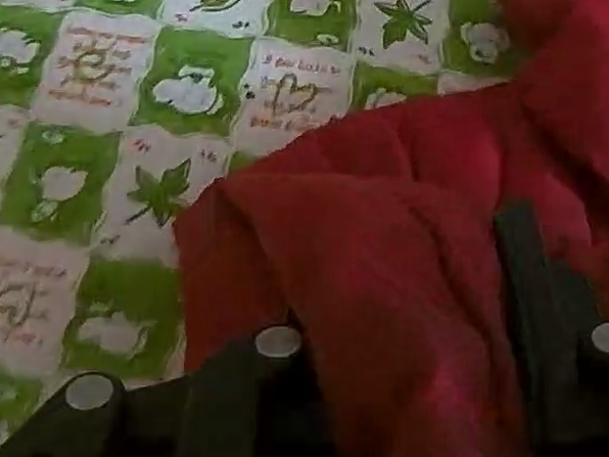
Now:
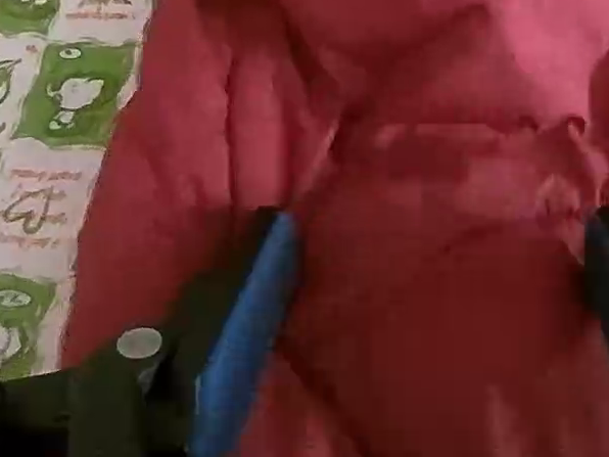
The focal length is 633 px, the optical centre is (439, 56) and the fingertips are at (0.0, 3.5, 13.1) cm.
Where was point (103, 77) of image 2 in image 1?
[87, 168]
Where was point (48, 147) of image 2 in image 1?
[30, 239]
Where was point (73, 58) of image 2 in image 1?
[55, 143]
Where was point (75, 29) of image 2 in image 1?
[58, 109]
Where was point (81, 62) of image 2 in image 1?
[64, 149]
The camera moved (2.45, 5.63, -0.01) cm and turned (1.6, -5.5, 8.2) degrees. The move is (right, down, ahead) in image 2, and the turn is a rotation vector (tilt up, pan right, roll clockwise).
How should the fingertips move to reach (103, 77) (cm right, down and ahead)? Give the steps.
Same point in image 1: (87, 168)
Lens distortion: too large to triangulate
Depth by eye ≈ 21.4 cm
Right of the camera ≈ -12.6 cm
Down from the camera ≈ 0.8 cm
Offset = (right, down, depth) - fingertips = (-12.6, 0.8, 21.4) - (0.0, 3.5, 13.1) = (-12.6, -2.7, 8.3) cm
Would closing now pinch that exact spot? no
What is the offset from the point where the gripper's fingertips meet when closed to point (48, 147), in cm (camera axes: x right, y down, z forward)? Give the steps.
Same point in image 1: (30, 239)
Lens distortion: too large to triangulate
Depth by eye ≈ 19.3 cm
Right of the camera ≈ -14.0 cm
Down from the camera ≈ 3.3 cm
Offset = (right, down, depth) - fingertips = (-14.0, 3.3, 19.3) - (0.0, 3.5, 13.1) = (-14.0, -0.2, 6.2) cm
Would closing now pinch that exact spot? no
